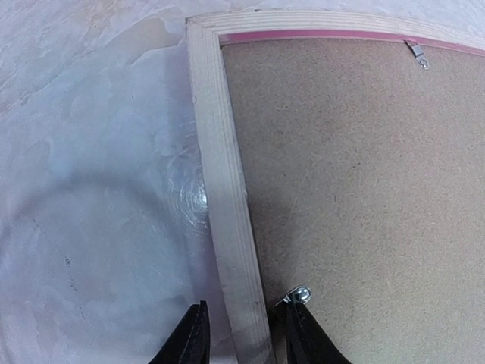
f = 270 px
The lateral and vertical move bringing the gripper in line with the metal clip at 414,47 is 9.7 cm right and 10.5 cm up.
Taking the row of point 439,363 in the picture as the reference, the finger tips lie above it.
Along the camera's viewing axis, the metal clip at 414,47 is 11.7 cm out.
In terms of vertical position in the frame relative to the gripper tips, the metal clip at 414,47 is further up.
